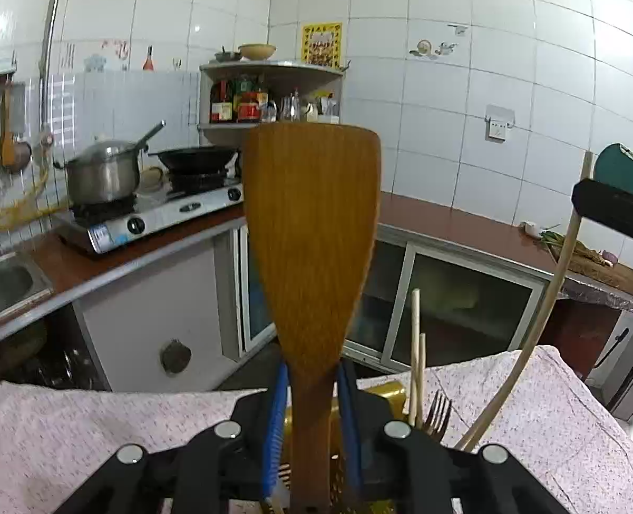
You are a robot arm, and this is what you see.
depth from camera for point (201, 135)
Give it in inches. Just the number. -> 60
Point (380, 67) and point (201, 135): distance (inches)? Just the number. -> 39
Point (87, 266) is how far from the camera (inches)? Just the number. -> 27
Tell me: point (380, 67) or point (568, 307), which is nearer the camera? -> point (568, 307)
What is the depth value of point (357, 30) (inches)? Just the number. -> 57
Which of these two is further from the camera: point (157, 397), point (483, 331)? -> point (483, 331)
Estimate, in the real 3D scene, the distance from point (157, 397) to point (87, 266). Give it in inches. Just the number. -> 20
